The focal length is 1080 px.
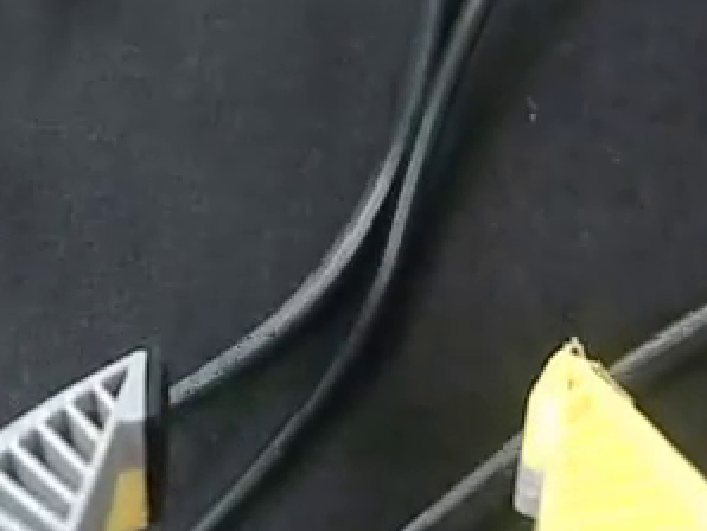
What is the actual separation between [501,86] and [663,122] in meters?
0.021

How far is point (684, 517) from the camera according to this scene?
0.330 feet

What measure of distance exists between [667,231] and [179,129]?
0.069 meters

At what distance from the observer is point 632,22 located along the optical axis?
0.492ft

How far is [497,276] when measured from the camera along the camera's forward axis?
0.149 m

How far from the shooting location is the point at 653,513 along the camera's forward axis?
0.334 feet

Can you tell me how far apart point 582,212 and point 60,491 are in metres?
0.080

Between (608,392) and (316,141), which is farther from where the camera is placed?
(316,141)

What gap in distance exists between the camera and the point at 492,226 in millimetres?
149

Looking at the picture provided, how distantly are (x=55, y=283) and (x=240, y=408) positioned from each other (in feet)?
0.112

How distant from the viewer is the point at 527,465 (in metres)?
0.117

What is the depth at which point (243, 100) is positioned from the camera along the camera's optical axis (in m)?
0.157

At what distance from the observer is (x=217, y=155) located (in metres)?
0.157

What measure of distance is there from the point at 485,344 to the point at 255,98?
4.8 cm

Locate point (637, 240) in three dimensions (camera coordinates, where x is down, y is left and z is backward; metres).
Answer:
(-0.003, -0.036, -0.146)

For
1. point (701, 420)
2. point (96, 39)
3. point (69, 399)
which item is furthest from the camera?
point (96, 39)

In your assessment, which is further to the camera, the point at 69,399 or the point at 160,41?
the point at 160,41

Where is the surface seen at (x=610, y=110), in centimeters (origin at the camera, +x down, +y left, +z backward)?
(-2.1, -3.4, -14.9)

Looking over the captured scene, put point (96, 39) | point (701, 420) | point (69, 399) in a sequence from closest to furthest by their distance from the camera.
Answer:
1. point (69, 399)
2. point (701, 420)
3. point (96, 39)

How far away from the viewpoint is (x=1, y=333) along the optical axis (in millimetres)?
159

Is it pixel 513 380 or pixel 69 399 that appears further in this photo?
pixel 513 380

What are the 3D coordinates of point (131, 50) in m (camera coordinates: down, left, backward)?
(-0.033, 0.034, -0.161)
